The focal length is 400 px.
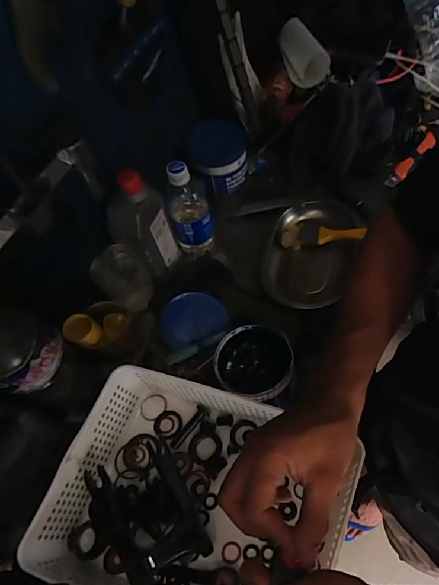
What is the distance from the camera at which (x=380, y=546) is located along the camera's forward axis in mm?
1098

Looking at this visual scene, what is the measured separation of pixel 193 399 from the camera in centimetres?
54.8

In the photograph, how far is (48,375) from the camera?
44.7 centimetres

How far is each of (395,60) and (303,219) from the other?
413 millimetres

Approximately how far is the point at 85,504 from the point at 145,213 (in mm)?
392

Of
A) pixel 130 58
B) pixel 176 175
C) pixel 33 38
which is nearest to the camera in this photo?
pixel 33 38

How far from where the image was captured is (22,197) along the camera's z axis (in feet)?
1.581

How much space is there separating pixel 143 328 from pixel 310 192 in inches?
15.50

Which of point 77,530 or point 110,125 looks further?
point 110,125

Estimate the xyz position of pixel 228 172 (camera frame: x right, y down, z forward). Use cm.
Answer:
(2.8, -19.6, 74.9)

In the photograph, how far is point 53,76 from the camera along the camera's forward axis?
49.3 cm

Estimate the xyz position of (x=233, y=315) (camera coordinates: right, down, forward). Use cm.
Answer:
(3.0, 4.4, 63.1)

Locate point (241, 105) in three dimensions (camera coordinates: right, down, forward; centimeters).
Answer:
(5.2, -30.9, 75.4)

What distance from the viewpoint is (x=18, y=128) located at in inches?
18.63

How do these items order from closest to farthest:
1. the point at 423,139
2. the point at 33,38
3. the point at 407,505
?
the point at 407,505 → the point at 33,38 → the point at 423,139

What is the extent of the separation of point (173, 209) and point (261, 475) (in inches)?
20.25

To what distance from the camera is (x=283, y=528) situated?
26.3 centimetres

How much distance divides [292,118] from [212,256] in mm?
323

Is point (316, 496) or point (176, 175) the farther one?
point (176, 175)

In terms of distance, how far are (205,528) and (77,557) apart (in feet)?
0.512

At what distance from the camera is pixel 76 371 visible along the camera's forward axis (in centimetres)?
50.7

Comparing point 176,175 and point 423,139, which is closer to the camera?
point 176,175

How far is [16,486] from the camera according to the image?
460 mm
